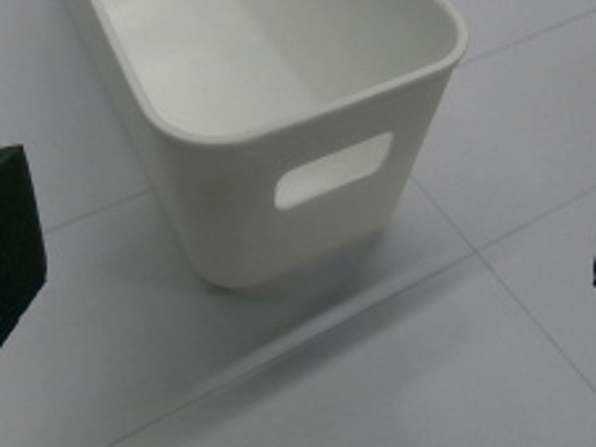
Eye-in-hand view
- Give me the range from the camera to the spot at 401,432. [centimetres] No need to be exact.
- 19 cm
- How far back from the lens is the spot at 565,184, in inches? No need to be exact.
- 10 in
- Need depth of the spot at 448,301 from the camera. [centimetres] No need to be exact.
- 22 cm
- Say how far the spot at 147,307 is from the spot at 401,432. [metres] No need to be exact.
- 0.10 m
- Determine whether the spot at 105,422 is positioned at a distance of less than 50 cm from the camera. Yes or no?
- yes
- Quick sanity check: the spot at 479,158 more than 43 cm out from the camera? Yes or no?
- no
